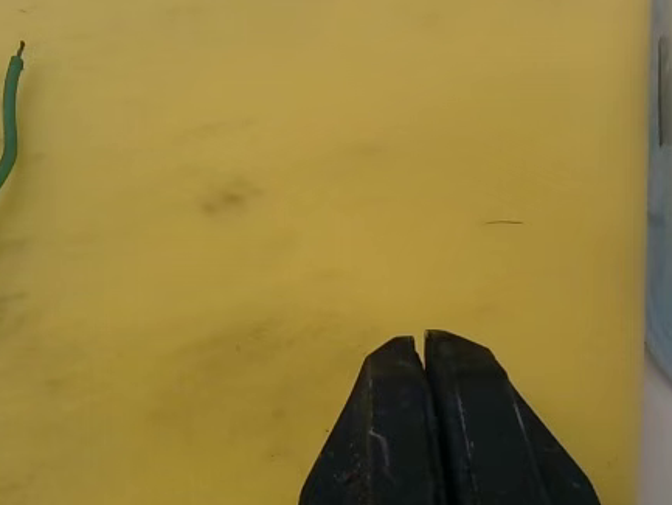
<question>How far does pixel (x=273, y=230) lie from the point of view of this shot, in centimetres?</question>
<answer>13.4 cm</answer>
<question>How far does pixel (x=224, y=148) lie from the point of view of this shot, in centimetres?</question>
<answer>15.0 cm</answer>
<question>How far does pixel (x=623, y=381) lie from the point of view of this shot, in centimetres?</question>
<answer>10.3 cm</answer>
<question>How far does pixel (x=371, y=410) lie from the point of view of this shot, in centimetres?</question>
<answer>7.3 cm</answer>
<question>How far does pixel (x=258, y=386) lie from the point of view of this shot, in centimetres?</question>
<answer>10.9 cm</answer>
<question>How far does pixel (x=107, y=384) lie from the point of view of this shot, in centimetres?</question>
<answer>11.2 cm</answer>
